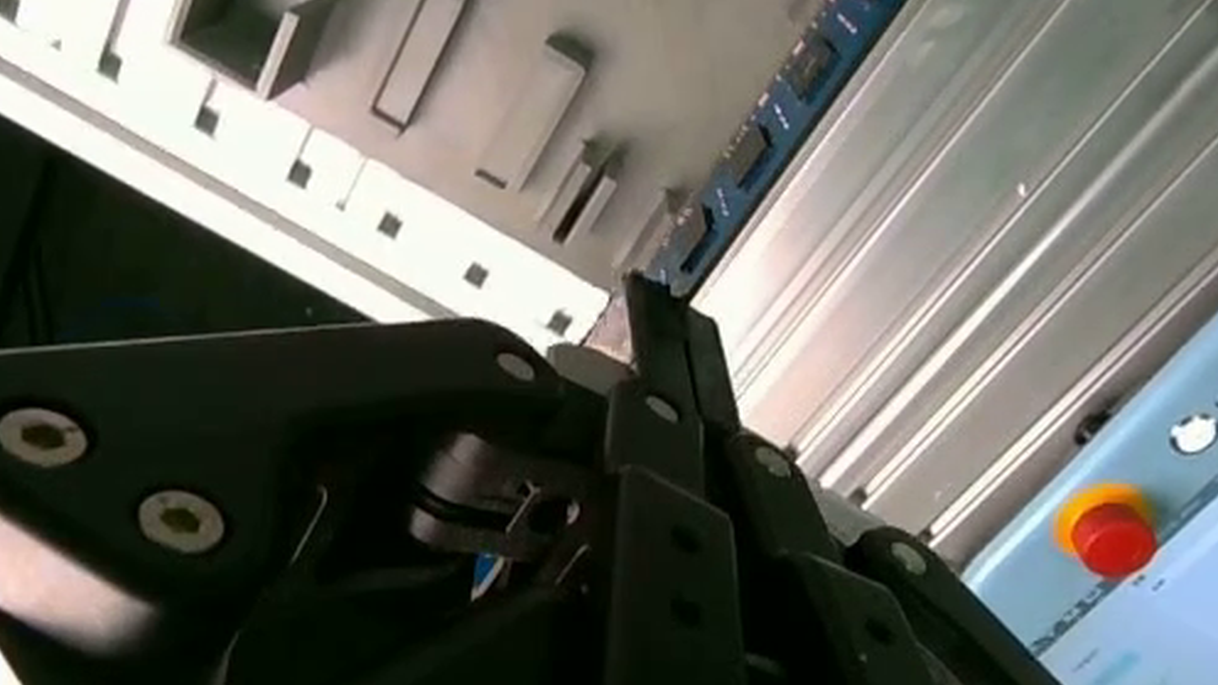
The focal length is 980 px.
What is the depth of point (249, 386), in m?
0.09
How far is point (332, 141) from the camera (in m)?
0.38
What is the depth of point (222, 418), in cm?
8.5
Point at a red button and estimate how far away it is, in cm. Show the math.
Position in the image: (1113, 536)
Endpoints: (1093, 510), (1135, 573)
Size in the image = √((1135 − 1093)² + (573 − 510)²) = 76 px
Physical size ≈ 2.9 cm
Depth = focal length × physical size ÷ size in the image = 980 × 2.9 ÷ 76 = 37.4 cm
